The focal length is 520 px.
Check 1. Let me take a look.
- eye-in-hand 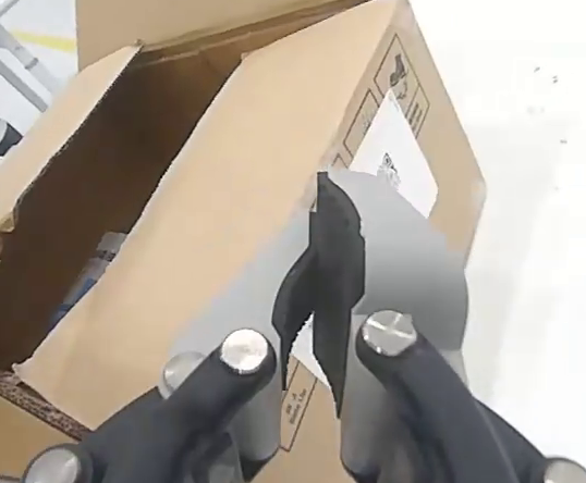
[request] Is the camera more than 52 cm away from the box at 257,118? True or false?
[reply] False.
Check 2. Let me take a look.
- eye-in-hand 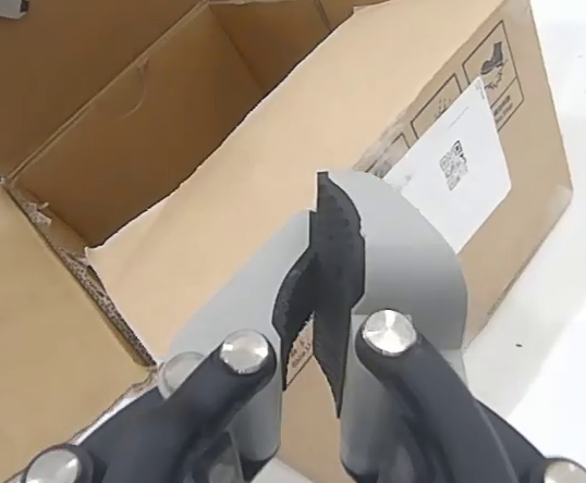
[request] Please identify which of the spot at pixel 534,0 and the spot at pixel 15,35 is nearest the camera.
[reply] The spot at pixel 15,35.
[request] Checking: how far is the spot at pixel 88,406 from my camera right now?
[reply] 17.9 cm.
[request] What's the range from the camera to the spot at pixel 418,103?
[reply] 21.0 cm.
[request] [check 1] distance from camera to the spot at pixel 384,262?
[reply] 9.7 cm.
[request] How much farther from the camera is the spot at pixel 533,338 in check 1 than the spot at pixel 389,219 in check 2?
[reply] 18.0 cm.
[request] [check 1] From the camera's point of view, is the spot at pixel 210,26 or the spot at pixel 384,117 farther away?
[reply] The spot at pixel 210,26.
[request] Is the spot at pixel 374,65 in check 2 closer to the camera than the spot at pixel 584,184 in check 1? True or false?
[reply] True.
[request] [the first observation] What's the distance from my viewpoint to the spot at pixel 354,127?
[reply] 22.1 cm.
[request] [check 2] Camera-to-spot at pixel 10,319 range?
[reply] 23.2 cm.
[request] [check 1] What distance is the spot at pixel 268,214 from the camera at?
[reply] 20.4 cm.
